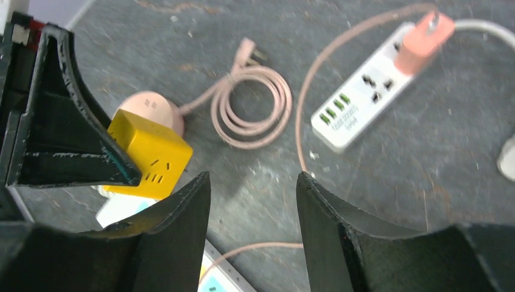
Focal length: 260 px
where is the white power strip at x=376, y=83 relative to the camera? answer as x, y, z in cm, using x right, y down, z forward.
(13.0, -6.8, 28.3)
What is the position of the plug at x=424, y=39 expressed in the camera frame? Axes: x right, y down, z forward. Answer in cm.
(15.3, -9.7, 23.6)
